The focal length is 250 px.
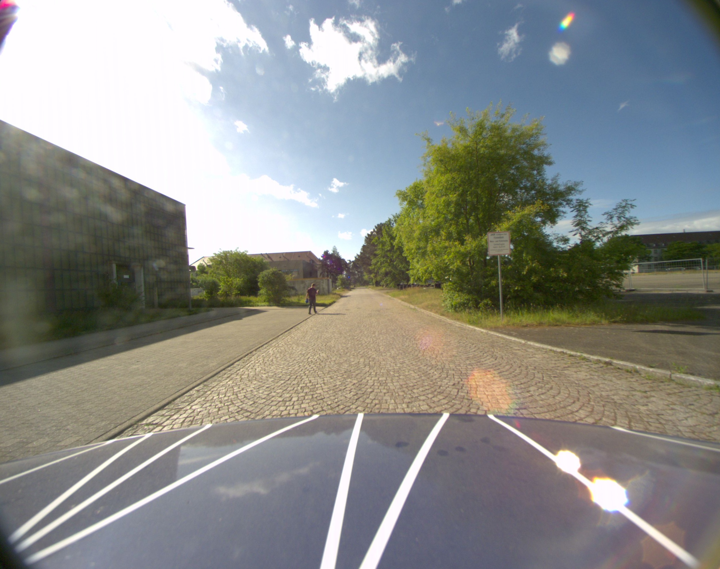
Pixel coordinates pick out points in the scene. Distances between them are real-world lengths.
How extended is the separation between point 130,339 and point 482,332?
38.1ft

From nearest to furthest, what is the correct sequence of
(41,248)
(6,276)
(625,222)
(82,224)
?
1. (625,222)
2. (6,276)
3. (41,248)
4. (82,224)

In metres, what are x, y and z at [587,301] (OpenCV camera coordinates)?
(8.03, 0.48, 8.96)

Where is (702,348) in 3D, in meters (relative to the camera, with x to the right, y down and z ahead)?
(6.92, 1.24, 5.13)

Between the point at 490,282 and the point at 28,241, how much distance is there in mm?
22989

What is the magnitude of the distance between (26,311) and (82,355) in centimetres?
1203

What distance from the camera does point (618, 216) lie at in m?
9.08

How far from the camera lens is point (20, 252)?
42.8 feet

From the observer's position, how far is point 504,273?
30.5 feet

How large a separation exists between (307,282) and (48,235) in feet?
75.7

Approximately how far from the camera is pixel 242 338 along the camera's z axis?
337 inches

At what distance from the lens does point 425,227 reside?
1225 centimetres

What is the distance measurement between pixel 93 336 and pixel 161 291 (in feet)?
47.3

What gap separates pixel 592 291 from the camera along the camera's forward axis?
9034 mm

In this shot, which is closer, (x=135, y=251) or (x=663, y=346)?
(x=663, y=346)

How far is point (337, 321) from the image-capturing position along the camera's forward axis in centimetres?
1176

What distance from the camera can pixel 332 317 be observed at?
13504mm

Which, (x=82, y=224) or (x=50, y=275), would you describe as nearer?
(x=50, y=275)

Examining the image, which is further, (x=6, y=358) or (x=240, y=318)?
(x=240, y=318)

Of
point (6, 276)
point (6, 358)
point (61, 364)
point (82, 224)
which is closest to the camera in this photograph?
point (61, 364)

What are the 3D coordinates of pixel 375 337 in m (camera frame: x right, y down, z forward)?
(0.46, 1.58, 7.93)

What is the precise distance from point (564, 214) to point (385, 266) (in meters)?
29.1

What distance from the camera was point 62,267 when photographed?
48.7ft
